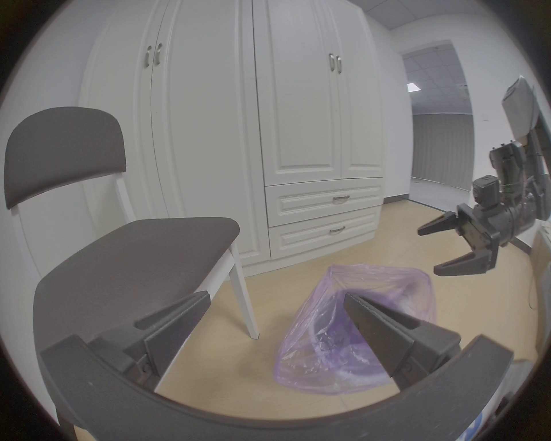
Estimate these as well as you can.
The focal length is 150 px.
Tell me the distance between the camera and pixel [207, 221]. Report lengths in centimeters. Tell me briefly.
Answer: The photo places pixel [207, 221] at a depth of 27.7 centimeters.
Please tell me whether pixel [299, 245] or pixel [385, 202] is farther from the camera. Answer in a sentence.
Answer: Of pixel [299, 245] and pixel [385, 202], the camera is farther from pixel [385, 202].
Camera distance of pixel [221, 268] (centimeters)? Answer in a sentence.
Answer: In this image, the depth of pixel [221, 268] is roughly 25.1 centimeters.
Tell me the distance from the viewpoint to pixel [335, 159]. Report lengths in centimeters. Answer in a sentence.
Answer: From the viewpoint of this photo, pixel [335, 159] is 65.7 centimeters away.
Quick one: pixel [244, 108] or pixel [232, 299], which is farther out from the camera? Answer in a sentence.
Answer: Given pixel [232, 299] and pixel [244, 108], the farther one from the lens is pixel [232, 299].
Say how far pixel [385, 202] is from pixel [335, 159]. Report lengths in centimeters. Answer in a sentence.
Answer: The real-world distance between pixel [385, 202] and pixel [335, 159] is approximately 155.4 centimeters.
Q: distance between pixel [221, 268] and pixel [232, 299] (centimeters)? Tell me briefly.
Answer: distance from pixel [221, 268] to pixel [232, 299] is roughly 45.8 centimeters
